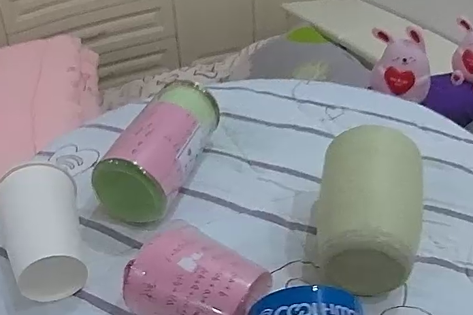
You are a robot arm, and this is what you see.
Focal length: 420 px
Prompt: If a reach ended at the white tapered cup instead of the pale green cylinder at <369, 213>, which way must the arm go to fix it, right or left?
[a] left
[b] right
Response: [b] right

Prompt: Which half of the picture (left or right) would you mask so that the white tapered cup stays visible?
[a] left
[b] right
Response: [b] right

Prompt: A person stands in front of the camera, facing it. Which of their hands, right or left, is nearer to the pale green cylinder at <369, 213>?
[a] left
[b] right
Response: [a] left

